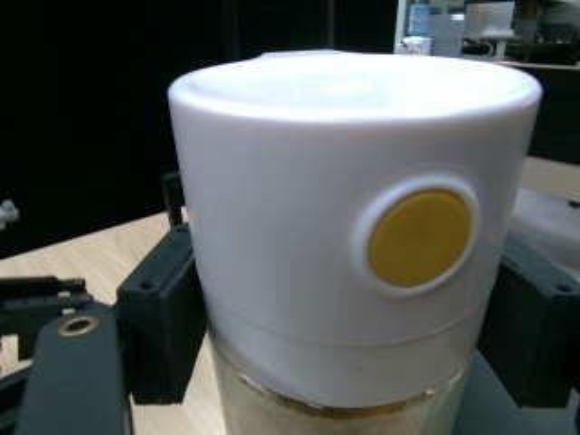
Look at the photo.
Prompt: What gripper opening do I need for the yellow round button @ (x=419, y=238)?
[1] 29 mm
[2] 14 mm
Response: [2] 14 mm

